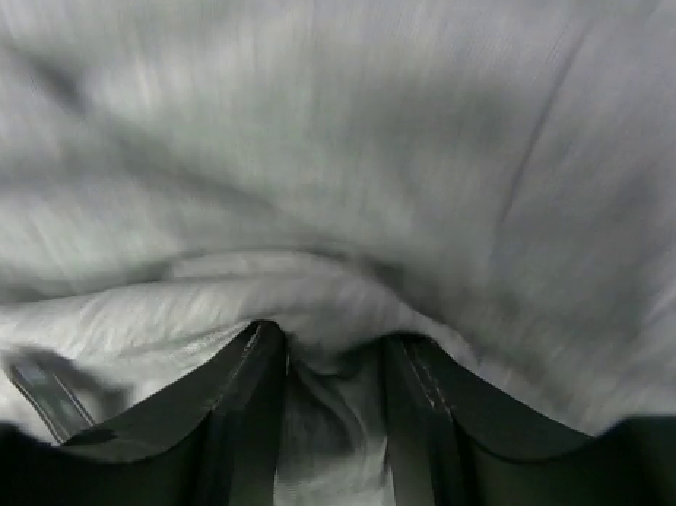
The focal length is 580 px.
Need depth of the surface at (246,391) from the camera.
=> 0.103 m
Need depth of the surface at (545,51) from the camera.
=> 0.128 m
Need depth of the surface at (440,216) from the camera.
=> 0.139 m
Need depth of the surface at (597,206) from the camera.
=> 0.135 m
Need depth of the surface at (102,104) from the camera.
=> 0.143 m
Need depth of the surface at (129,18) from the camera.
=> 0.136 m
